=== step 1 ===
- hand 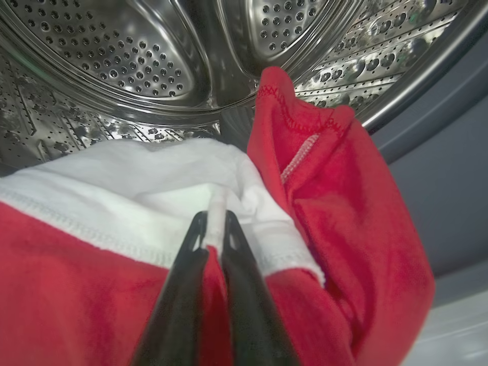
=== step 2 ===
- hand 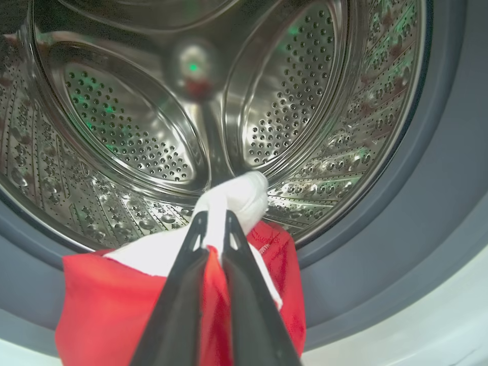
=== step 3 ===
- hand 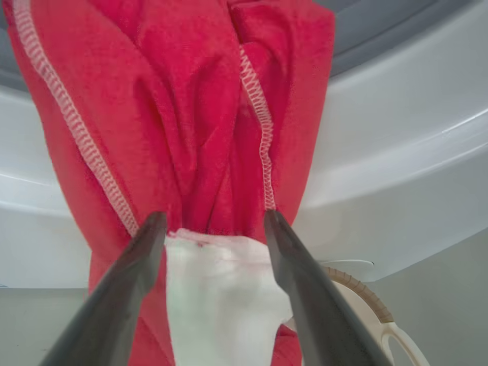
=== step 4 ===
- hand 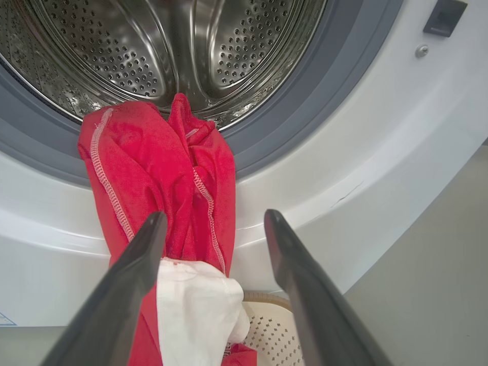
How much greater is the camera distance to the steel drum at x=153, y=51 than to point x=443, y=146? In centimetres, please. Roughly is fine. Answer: ~21 centimeters
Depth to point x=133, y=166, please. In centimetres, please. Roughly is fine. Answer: ~18 centimeters
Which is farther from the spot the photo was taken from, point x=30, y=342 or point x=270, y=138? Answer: point x=30, y=342
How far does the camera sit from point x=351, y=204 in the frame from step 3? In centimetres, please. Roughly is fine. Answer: ~19 centimeters
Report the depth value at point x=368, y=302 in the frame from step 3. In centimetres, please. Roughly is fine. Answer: ~24 centimeters
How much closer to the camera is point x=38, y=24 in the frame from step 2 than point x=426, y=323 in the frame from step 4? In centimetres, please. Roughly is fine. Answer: 26 centimeters
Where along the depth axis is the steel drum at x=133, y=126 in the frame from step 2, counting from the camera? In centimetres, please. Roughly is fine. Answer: ~38 centimeters
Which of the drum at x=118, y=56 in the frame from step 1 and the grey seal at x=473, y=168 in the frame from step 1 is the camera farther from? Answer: the drum
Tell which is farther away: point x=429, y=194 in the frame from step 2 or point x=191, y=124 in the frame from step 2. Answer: point x=191, y=124 in the frame from step 2
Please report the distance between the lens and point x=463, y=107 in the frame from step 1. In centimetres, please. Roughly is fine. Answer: ~10 centimeters
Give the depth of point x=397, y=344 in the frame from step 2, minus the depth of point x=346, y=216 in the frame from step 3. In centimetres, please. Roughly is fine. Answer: -4 centimeters
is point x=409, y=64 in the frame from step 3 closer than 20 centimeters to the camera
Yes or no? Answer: yes
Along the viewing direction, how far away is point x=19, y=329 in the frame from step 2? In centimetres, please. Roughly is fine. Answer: ~13 centimeters
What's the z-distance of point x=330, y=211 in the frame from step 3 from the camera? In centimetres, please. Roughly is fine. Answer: ~20 centimeters
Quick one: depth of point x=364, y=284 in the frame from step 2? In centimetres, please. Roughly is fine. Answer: ~17 centimeters
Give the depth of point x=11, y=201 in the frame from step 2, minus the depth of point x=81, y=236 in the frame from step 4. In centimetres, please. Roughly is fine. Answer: -8 centimeters
